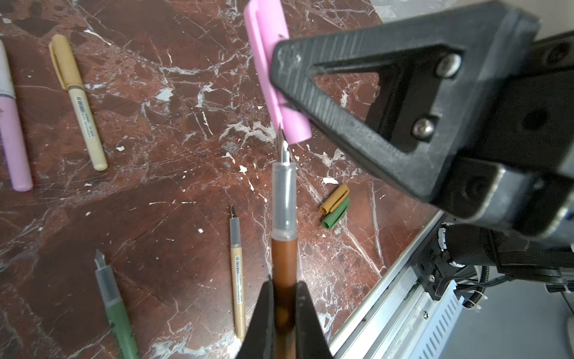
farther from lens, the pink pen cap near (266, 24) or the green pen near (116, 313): green pen
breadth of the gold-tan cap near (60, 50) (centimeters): 2.1
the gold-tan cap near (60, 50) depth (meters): 0.202
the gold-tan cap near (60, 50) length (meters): 0.056
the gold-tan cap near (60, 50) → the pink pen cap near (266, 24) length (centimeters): 25.9
